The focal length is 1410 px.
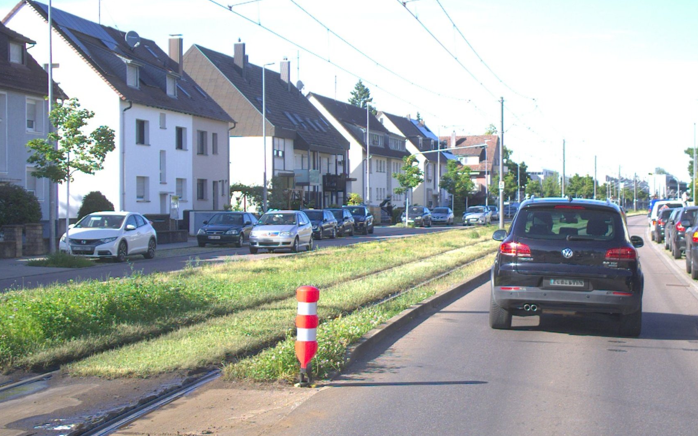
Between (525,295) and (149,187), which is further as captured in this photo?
(149,187)

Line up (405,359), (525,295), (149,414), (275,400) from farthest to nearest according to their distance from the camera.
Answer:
1. (525,295)
2. (405,359)
3. (275,400)
4. (149,414)

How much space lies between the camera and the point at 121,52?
7061 centimetres

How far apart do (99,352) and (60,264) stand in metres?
24.2

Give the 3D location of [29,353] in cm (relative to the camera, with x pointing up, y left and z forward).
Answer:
(-124, 293, 1293)

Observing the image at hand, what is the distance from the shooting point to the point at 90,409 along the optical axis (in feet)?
34.1

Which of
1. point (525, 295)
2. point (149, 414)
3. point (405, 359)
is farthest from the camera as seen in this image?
point (525, 295)

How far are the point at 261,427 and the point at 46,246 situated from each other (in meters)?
35.7

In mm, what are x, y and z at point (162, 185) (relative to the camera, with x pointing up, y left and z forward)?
(1640, 9627, 72559)

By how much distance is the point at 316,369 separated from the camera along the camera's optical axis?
11694 millimetres

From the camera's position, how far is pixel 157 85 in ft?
243

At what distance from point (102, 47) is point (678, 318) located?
53690 mm

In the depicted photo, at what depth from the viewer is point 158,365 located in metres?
12.5

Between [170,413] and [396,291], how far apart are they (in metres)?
13.7

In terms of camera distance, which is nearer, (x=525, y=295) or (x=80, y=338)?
(x=80, y=338)

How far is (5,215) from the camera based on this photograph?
48409 mm

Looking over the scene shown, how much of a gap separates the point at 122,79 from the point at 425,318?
52.4 metres

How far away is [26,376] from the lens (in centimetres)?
1219

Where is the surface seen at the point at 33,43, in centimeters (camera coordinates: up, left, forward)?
(725, 1320, 5897)

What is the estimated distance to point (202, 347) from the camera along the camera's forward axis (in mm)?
14105

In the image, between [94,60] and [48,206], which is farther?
[94,60]

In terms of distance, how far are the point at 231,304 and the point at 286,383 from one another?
768cm

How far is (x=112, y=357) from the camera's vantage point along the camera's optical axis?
13.3m
